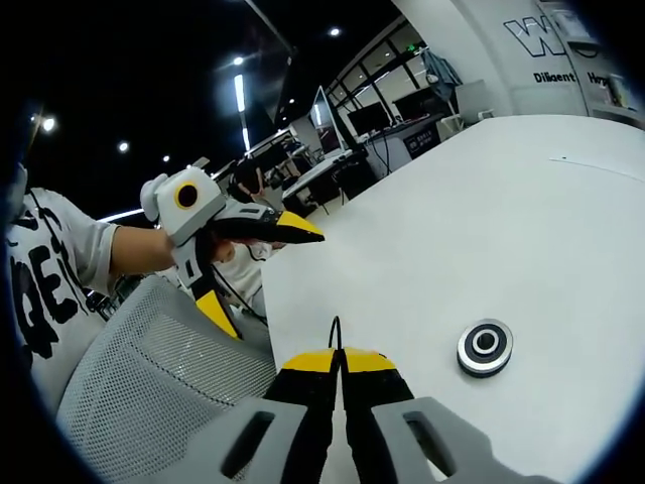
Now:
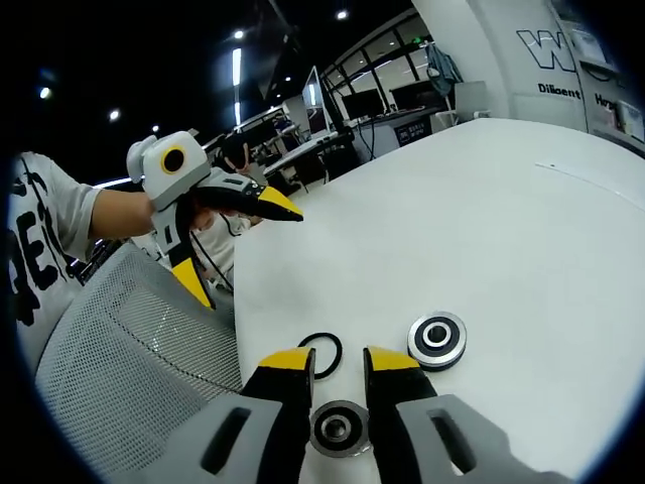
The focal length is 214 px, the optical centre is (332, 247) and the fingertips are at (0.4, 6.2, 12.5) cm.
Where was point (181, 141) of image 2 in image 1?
[193, 177]
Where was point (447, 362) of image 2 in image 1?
[494, 369]
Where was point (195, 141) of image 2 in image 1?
[206, 175]
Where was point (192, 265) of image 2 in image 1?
[216, 297]
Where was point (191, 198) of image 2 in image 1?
[209, 231]
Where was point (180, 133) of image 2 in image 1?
[191, 169]
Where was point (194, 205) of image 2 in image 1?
[212, 238]
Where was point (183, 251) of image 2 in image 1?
[206, 284]
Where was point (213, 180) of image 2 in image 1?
[229, 212]
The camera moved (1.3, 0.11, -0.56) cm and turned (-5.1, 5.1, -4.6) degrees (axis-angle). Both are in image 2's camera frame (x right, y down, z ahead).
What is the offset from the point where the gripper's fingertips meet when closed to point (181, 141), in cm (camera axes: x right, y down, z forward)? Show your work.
Same point in image 1: (193, 177)
Lens distortion: too large to triangulate
Depth by eye ~ 15.3 cm
Right of the camera ~ -14.9 cm
Down from the camera ~ -10.5 cm
From the fingertips = (right, down, depth) - fingertips = (-14.9, -10.5, 15.3) - (0.4, 6.2, 12.5) = (-15.3, -16.7, 2.8) cm
Between the fingers? no
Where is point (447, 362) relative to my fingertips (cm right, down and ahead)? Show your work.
Same point in image 1: (494, 369)
Lens distortion: too large to triangulate
Depth by eye ~ 10.6 cm
Right of the camera ~ 7.2 cm
Down from the camera ~ 7.3 cm
From the fingertips = (right, down, depth) - fingertips = (7.2, 7.3, 10.6) - (0.4, 6.2, 12.5) = (6.8, 1.1, -1.9) cm
Between the fingers? no
